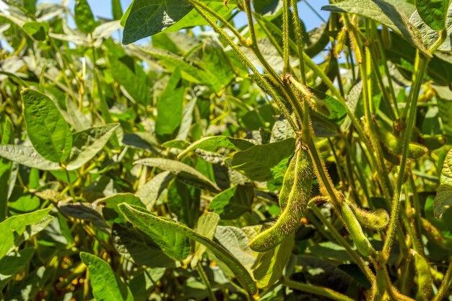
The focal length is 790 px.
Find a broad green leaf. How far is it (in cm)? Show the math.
Position in the image: (191, 235)
Edges: (119, 205), (255, 283)
Span in the image = √((255 − 119)² + (283 − 205)²) = 157 px
True span ≈ 7.9 cm
Distance from the camera = focal length × true span / span in the image = 790 × 7.9 / 157 = 39.8 cm
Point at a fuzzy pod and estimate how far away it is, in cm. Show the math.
Position in the image: (291, 204)
Edges: (267, 250), (310, 156)
Span in the image = √((310 − 267)² + (250 − 156)²) = 103 px
True span ≈ 4.5 cm
Distance from the camera = focal length × true span / span in the image = 790 × 4.5 / 103 = 34.5 cm
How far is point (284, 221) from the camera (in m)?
0.341
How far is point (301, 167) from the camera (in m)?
0.348
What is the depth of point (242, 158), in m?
0.390
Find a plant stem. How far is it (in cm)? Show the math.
Position in the image: (404, 154)
Edges: (385, 260), (423, 55)
Span in the image = √((423 − 385)² + (260 − 55)²) = 208 px
True span ≈ 10.0 cm
Distance from the camera = focal length × true span / span in the image = 790 × 10.0 / 208 = 38.0 cm
